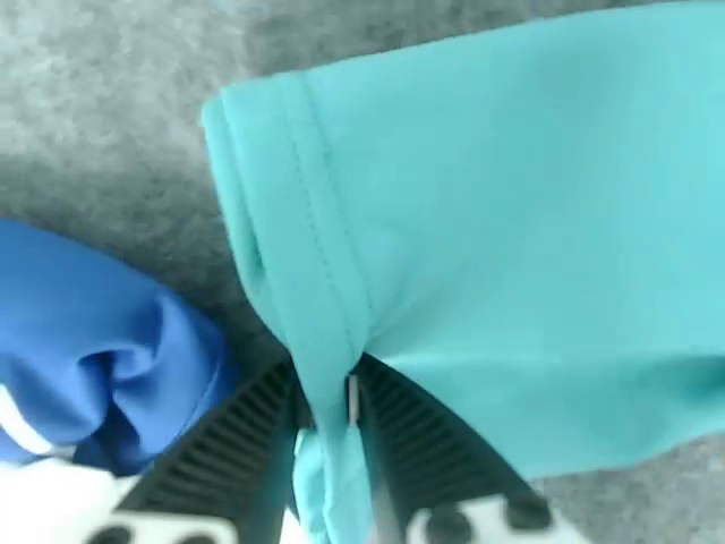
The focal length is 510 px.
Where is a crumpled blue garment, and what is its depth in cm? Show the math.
Position in the image: (103, 363)
Edge pixels: (119, 262), (119, 474)
Apparent span = 474 - 262 = 212 px
Real span ~ 5.5 cm
Distance = focal length * real span / apparent span = 510 * 5.5 / 212 = 13.2 cm
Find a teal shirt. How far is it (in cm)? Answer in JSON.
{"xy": [510, 227], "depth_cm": 13.8}
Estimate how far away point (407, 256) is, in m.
0.138
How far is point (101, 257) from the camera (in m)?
0.133
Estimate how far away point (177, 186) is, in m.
0.155
